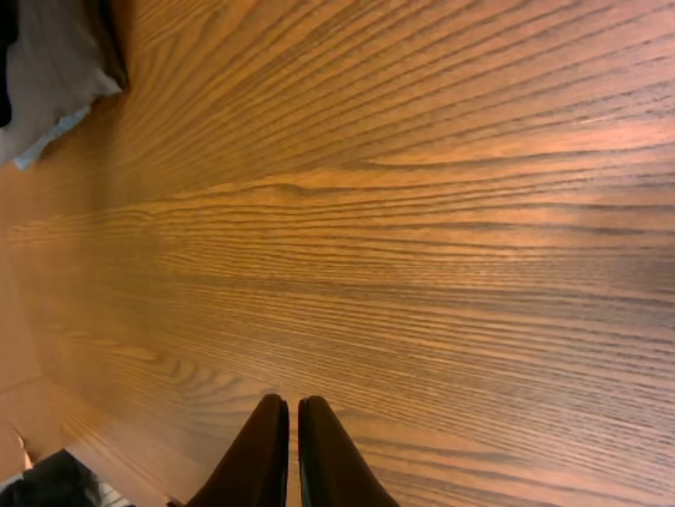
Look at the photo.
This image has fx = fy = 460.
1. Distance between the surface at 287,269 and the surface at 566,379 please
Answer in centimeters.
About 17.9 centimeters
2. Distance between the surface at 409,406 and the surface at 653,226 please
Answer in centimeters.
About 16.1 centimeters
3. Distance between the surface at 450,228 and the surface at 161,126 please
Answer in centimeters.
About 26.7 centimeters
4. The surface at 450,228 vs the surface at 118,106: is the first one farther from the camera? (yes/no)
No
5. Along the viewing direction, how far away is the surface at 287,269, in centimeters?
About 32.2 centimeters
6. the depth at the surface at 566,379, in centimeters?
About 22.4 centimeters
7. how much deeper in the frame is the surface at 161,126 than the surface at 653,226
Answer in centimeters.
About 18.7 centimeters
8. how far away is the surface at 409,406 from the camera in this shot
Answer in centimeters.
About 28.4 centimeters
